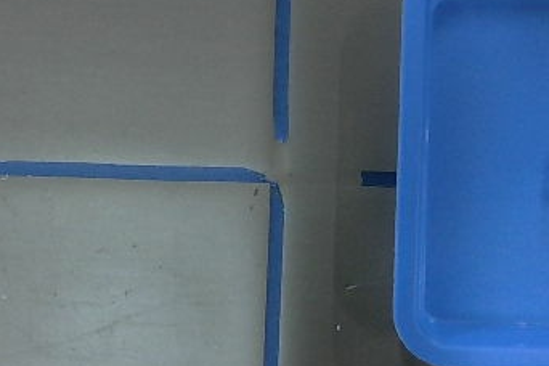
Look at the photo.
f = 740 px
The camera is fifty centimetres above the tabletop.
